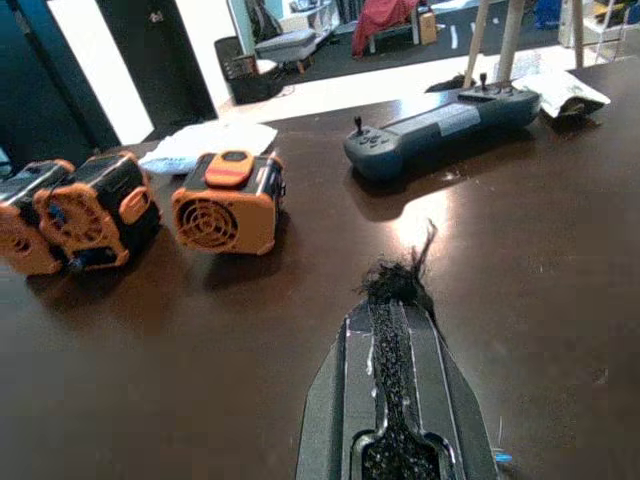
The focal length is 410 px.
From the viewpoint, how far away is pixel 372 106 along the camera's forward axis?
60.8cm

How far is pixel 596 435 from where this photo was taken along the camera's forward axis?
6.86 inches

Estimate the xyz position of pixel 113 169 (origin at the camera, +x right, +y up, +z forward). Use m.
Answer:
(-0.191, 0.063, 0.370)

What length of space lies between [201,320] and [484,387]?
0.613 feet

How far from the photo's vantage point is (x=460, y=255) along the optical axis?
0.29 metres

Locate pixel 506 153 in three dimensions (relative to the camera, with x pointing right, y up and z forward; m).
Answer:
(0.189, 0.088, 0.420)

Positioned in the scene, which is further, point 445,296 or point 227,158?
point 227,158

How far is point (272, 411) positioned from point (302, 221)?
0.20 meters

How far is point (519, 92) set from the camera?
1.420 feet

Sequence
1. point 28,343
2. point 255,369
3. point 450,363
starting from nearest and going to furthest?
1. point 450,363
2. point 255,369
3. point 28,343

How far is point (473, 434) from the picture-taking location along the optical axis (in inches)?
2.60

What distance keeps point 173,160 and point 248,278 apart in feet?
0.95

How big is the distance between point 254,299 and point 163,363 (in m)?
0.07

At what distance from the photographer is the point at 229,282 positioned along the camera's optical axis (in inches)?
12.50

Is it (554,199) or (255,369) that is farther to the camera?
(554,199)

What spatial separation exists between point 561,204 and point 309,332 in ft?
0.75

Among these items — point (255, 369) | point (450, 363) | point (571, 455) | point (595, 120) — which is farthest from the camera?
point (595, 120)

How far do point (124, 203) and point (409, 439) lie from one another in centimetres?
36.3

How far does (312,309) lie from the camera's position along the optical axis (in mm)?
276

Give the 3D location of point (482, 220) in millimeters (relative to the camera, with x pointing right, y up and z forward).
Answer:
(128, 15, 328)

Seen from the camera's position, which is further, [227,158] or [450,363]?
[227,158]

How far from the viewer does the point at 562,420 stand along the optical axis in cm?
18.2

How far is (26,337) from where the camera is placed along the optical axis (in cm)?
30.9
